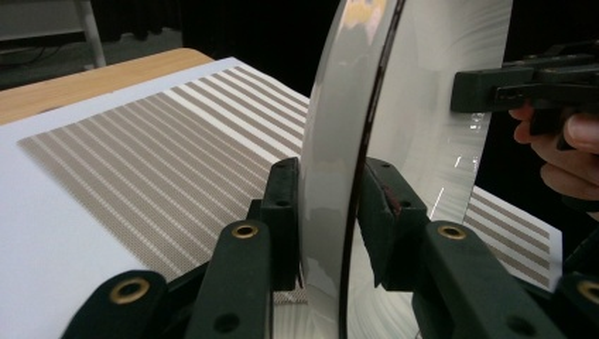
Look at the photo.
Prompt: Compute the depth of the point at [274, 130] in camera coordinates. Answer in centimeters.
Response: 36.1 centimeters.

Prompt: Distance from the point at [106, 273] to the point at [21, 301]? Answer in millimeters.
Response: 45 millimeters.

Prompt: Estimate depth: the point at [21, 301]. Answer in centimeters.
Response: 18.9 centimeters.

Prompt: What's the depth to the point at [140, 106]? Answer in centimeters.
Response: 34.8 centimeters.

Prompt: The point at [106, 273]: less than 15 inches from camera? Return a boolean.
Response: True

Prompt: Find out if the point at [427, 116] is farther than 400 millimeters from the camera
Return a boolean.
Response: False

